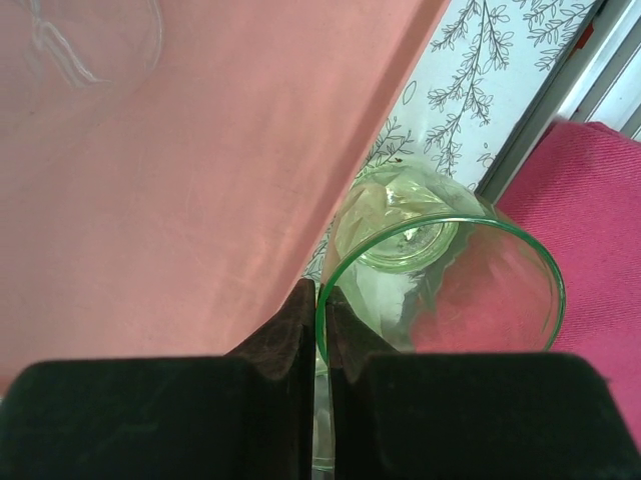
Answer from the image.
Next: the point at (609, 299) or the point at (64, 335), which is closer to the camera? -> The point at (609, 299).
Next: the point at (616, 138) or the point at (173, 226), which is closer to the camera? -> The point at (616, 138).
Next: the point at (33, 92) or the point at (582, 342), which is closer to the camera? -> The point at (33, 92).
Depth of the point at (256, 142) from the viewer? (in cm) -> 19 centimeters.
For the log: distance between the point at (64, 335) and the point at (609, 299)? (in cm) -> 32 centimeters.
